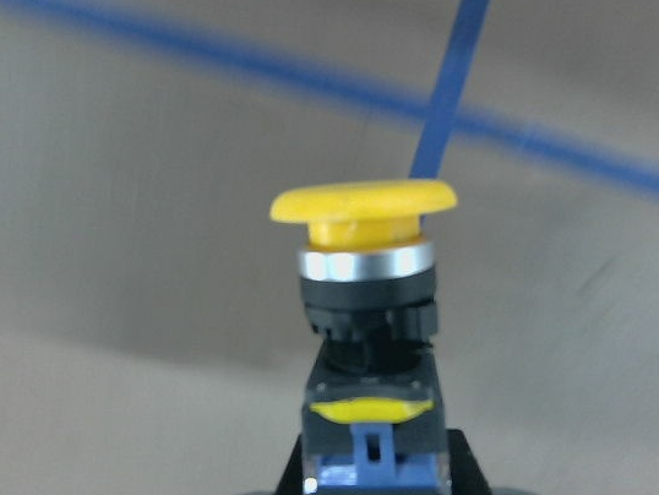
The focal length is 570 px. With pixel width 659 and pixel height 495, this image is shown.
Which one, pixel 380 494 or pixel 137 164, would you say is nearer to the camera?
pixel 380 494

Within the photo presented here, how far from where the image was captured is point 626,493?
0.791ft

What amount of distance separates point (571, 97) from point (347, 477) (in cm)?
16.9

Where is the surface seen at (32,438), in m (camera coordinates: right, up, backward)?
(-0.121, -0.078, -0.230)

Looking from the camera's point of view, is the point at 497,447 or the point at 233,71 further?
the point at 497,447

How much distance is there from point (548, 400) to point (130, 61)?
0.211 metres

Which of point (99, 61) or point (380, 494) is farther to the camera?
point (99, 61)

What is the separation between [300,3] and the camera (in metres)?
0.208

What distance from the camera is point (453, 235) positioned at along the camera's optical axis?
0.730 ft

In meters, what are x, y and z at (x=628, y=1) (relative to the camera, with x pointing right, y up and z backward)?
(0.111, 0.091, -0.211)

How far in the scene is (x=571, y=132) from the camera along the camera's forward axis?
0.218 m

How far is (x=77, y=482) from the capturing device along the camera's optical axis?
23.3cm

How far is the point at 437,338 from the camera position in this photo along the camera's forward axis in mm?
229

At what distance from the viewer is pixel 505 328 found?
0.750 ft

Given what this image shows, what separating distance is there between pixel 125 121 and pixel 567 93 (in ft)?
0.545

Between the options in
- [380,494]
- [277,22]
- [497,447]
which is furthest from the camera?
[497,447]

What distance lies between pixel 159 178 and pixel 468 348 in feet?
0.455

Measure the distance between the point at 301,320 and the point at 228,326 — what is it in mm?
29

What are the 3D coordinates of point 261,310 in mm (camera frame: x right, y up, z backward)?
(-27, -25, -225)

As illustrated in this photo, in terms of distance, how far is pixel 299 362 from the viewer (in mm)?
229

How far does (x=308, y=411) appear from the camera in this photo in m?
0.119

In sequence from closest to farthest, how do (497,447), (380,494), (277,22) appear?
(380,494)
(277,22)
(497,447)

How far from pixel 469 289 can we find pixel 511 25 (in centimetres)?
10.1
